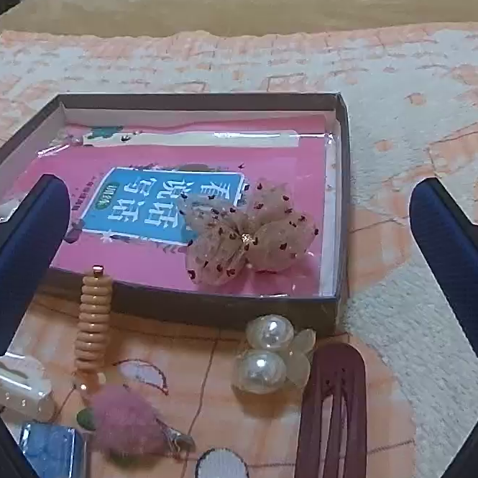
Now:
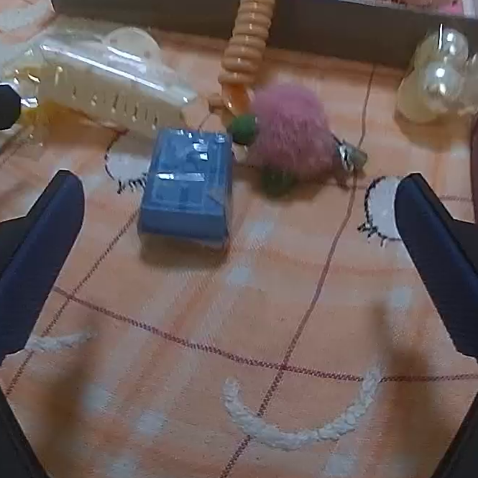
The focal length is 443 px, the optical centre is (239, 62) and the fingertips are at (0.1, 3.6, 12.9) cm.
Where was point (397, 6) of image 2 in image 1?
[229, 286]
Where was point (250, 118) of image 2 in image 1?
[90, 413]
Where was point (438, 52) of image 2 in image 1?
[259, 341]
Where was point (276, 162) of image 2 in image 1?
[114, 449]
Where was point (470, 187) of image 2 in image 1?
[295, 452]
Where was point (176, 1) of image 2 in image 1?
[38, 278]
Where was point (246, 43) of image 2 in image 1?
[90, 339]
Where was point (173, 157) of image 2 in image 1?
[33, 447]
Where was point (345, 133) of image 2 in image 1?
[182, 410]
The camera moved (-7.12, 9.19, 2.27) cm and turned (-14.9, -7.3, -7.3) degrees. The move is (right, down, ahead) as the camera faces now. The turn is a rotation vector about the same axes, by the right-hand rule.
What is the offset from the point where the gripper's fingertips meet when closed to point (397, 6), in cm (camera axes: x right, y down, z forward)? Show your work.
In image 1: (229, 286)
Lens distortion: too large to triangulate
Depth ≈ 20.9 cm
Right of the camera ≈ 7.9 cm
Down from the camera ≈ -2.8 cm
From the fingertips = (right, down, depth) - fingertips = (7.9, -2.8, 20.9) - (0.1, 3.6, 12.9) = (7.8, -6.4, 8.0) cm
Between the fingers? no
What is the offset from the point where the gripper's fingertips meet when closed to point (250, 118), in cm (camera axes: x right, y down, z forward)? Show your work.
In image 1: (90, 413)
Lens distortion: too large to triangulate
Depth ≈ 17.6 cm
Right of the camera = (x - centre x) * depth / focal length = (250 - 239) * 17.6 / 443 = 0.4 cm
Down from the camera = (y - centre y) * depth / focal length = (118 - 62) * 17.6 / 443 = 2.2 cm
From the fingertips = (right, down, depth) - fingertips = (0.4, 2.2, 17.6) - (0.1, 3.6, 12.9) = (0.3, -1.4, 4.7) cm
Between the fingers? no
